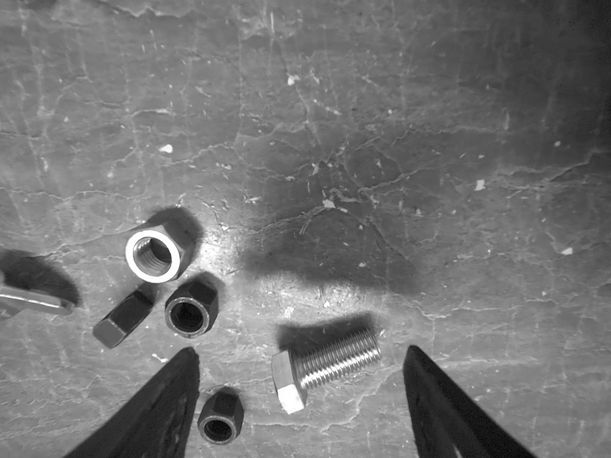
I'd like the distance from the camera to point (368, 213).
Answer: ~11.3 cm.
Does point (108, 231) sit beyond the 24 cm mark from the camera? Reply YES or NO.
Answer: NO.
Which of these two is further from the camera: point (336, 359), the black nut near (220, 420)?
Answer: The black nut near (220, 420).
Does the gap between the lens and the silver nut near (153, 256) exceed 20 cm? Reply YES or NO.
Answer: NO.
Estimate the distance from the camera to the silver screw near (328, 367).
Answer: ~11.9 cm.
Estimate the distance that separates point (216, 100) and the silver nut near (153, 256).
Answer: ~6.8 cm.
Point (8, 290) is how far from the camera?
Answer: ~11.0 cm.
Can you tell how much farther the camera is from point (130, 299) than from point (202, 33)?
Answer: ~2.1 cm.
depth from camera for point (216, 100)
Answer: ~10.0 cm.
